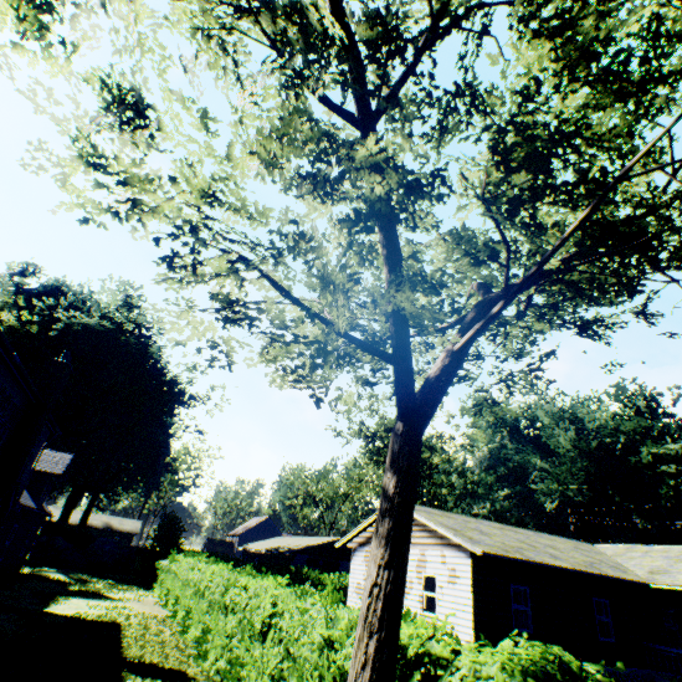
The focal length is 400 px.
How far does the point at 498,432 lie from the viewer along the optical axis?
73.0 m

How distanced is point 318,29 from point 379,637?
5877 millimetres

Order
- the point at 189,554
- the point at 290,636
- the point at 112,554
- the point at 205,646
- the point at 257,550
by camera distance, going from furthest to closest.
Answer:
the point at 257,550
the point at 112,554
the point at 189,554
the point at 205,646
the point at 290,636

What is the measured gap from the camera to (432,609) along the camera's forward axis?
2506 cm

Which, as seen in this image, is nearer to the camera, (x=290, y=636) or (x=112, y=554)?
(x=290, y=636)

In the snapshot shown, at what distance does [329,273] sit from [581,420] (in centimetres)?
7711

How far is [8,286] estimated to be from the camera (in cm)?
4674

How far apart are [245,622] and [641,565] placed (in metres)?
21.8

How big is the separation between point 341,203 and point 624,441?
234 feet

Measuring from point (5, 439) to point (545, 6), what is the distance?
18502 mm

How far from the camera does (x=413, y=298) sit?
14.5 feet

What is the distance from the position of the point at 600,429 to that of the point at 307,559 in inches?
1946

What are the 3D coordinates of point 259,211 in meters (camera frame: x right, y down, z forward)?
(-1.08, -1.70, 5.20)

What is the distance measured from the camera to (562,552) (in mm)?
19955

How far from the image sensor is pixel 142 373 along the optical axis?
52522 mm

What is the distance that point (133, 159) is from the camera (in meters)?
4.38

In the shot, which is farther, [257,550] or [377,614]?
[257,550]

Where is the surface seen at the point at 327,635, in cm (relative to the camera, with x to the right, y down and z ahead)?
(-22, 473, 641)

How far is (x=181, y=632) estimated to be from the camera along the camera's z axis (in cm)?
1443

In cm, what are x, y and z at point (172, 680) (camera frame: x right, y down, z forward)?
(-417, 835, 977)

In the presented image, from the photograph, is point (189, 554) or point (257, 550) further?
point (257, 550)

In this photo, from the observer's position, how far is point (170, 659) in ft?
37.9

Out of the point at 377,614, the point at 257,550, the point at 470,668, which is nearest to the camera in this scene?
the point at 470,668
